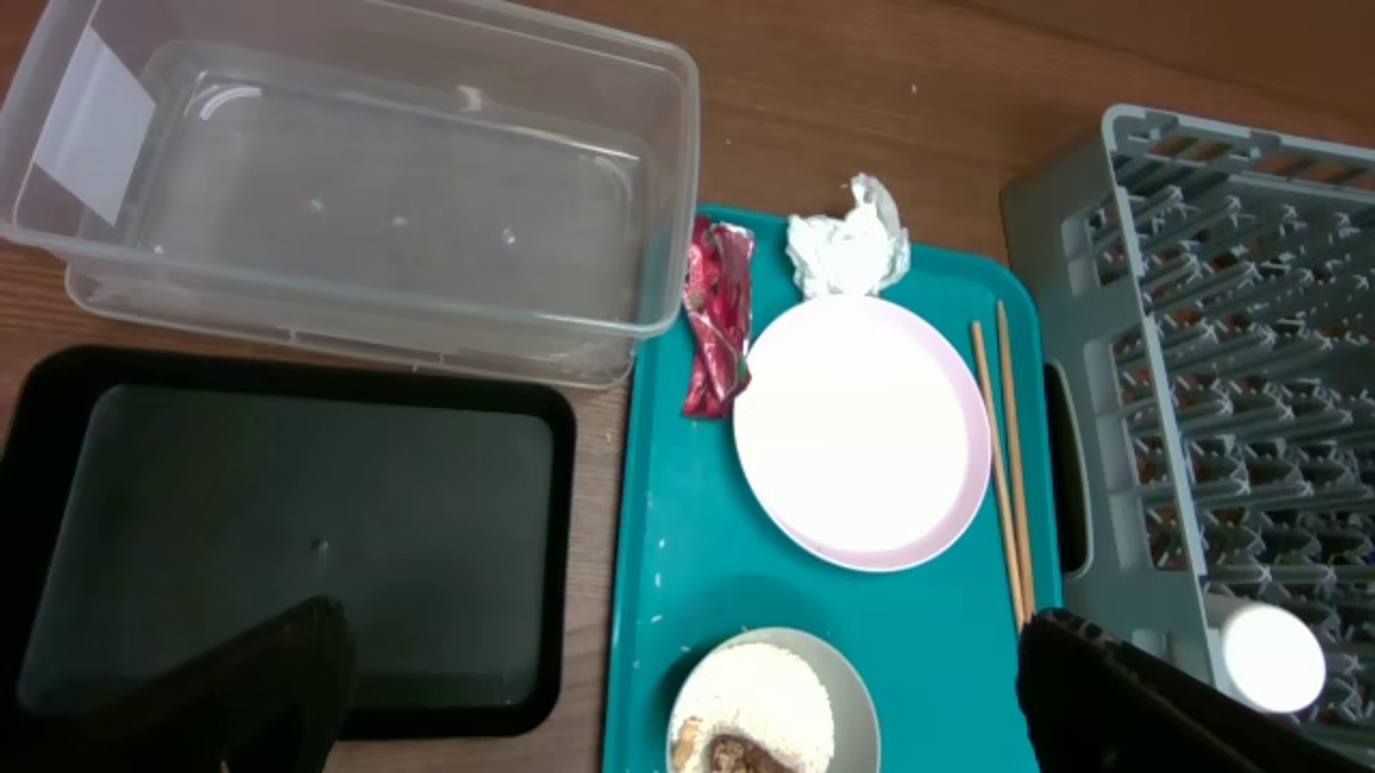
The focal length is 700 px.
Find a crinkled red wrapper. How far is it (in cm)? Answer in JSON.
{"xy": [722, 243], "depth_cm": 46.6}
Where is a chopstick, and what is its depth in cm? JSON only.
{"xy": [976, 329], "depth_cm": 52.3}
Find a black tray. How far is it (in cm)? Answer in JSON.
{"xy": [226, 486], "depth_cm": 37.9}
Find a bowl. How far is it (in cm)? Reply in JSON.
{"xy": [851, 705], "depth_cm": 40.0}
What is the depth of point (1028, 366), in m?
0.517
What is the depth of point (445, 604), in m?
0.388
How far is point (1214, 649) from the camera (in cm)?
38.8
